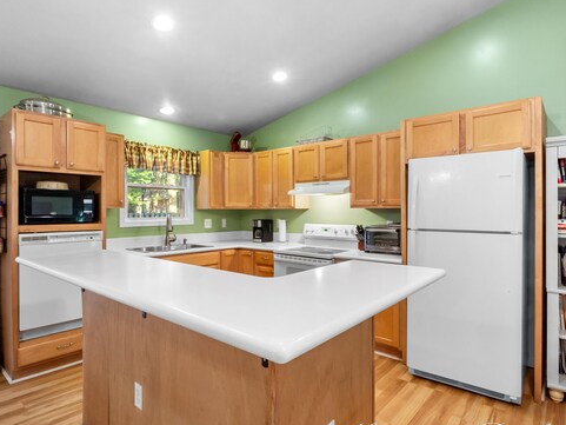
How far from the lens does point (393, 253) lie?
3.16 metres

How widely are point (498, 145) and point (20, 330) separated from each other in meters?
3.84

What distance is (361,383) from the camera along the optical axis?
1445 millimetres

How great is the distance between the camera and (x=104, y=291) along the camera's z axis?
1189 millimetres

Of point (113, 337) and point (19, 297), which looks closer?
point (113, 337)

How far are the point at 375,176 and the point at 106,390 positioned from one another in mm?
2682

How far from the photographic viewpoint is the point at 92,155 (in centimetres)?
310

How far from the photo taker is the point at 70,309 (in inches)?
116

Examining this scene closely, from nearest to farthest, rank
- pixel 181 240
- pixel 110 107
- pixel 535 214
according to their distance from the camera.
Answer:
pixel 535 214, pixel 110 107, pixel 181 240

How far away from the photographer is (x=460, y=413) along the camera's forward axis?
224 centimetres

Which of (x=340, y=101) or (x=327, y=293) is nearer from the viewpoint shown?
(x=327, y=293)

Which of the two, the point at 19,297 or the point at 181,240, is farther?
the point at 181,240

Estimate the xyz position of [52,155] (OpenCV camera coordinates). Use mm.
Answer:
(-1904, -465, 2876)

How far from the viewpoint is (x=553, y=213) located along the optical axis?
235cm

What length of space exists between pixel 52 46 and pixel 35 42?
0.10 m

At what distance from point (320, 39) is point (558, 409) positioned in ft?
10.7

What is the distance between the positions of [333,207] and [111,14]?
2.73 m

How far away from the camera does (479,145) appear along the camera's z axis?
2555 millimetres

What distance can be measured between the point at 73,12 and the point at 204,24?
0.86 metres

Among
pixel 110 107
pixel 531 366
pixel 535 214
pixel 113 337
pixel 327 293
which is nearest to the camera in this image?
pixel 327 293

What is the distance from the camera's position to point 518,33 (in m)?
2.88

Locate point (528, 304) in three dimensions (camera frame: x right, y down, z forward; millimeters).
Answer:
(2034, 760, 2857)

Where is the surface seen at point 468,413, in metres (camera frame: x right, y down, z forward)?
(1.21, 1.31, 2.24)
